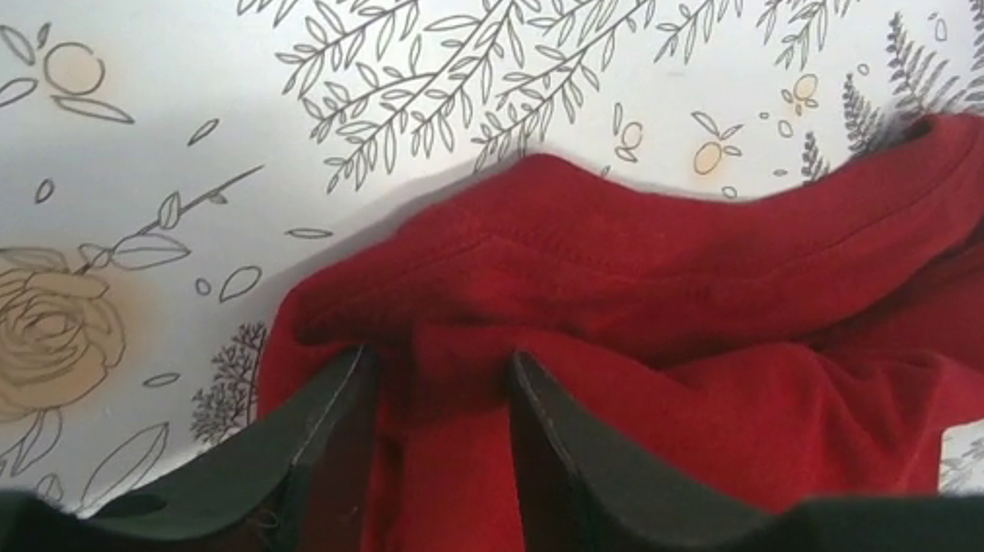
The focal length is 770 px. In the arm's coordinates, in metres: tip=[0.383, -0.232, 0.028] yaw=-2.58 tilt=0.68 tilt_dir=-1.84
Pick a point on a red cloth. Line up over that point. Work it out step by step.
Red cloth: pixel (899, 255)
Where the gripper would land: (434, 365)
Error right in the image ≈ 0.151 m
Error up in the image ≈ -0.008 m, after correcting for the viewing angle (in raw pixels, the point is above the landing spot)
Image right, in the arm's axes = (cos(yaw), sin(yaw)) = (cos(-2.58), sin(-2.58)) = (-0.846, -0.533)
Image up, in the arm's axes = (-sin(yaw), cos(yaw)) = (0.533, -0.846)
Move = error right × image right + error up × image up = 0.151 × (-0.846, -0.533) + (-0.008) × (0.533, -0.846) = (-0.132, -0.074) m
New position = tip + move = (0.383, -0.232) + (-0.132, -0.074) = (0.251, -0.306) m
Distance to move = √((-0.132)² + (-0.074)²) = 0.151 m
Lined up to begin with (within 0.02 m)? 0.151 ≥ 0.02, so no
